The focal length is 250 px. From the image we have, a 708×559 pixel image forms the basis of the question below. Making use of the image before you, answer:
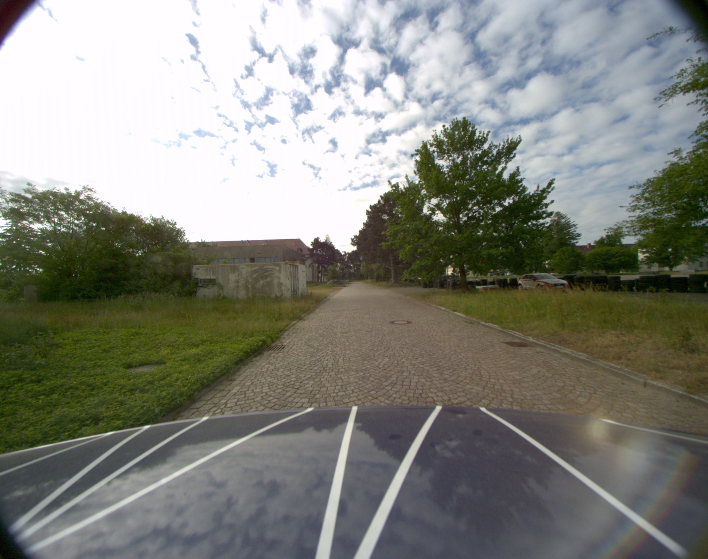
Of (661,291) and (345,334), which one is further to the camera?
(661,291)

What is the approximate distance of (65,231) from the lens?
44.9 feet

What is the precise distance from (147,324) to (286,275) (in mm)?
7955

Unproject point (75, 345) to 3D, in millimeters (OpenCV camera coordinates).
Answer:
(-6326, 1429, 5619)

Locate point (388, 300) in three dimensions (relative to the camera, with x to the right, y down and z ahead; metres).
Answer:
(2.47, 1.38, 18.51)

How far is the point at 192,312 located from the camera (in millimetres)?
11426

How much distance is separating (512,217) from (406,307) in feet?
29.2

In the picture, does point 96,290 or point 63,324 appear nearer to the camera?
point 63,324

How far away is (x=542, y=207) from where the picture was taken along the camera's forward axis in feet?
48.7

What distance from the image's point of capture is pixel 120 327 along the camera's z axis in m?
7.34

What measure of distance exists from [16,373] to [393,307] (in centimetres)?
1311

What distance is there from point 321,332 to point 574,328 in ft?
22.1

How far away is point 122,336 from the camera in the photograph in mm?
6798

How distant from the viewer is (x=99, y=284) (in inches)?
542

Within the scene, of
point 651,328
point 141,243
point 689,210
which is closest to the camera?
point 651,328

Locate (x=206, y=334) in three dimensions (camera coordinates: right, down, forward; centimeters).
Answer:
(-416, 145, 694)

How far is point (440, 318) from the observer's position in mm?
10452

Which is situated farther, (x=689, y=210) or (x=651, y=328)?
(x=689, y=210)

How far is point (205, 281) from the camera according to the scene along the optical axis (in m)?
15.1

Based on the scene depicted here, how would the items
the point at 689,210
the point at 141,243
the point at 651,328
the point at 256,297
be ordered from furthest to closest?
the point at 141,243 → the point at 256,297 → the point at 689,210 → the point at 651,328

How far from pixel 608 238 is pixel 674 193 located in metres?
1.69

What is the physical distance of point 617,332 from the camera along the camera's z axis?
5.53 meters

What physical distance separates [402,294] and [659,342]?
19.8 metres
